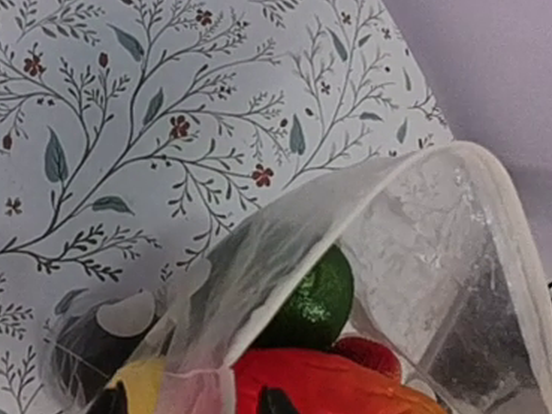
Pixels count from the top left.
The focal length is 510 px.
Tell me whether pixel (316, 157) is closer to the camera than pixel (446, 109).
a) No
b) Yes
b
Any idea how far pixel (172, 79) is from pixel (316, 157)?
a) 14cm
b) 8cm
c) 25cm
a
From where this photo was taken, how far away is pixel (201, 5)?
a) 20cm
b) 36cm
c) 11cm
b
